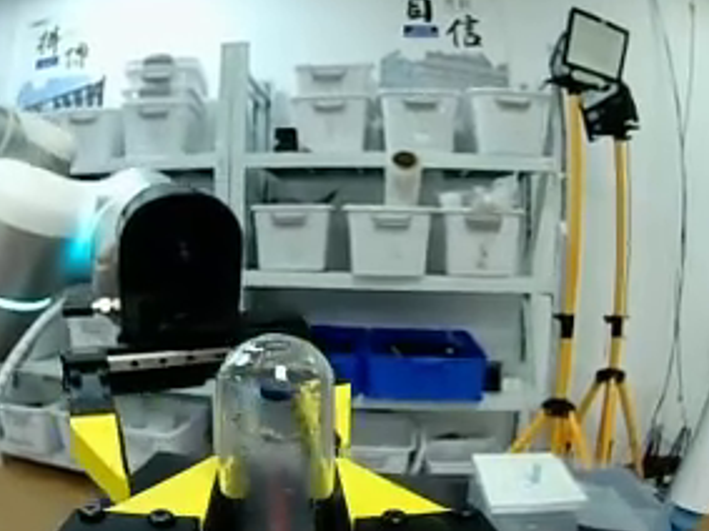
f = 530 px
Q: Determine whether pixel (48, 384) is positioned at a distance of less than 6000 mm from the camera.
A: yes
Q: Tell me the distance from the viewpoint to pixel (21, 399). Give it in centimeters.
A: 206.5 cm
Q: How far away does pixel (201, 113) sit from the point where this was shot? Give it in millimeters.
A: 2039 mm
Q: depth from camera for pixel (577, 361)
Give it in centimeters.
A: 223.5 cm
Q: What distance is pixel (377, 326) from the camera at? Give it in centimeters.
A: 235.2 cm
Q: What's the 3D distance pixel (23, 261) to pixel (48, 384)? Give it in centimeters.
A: 234.9 cm
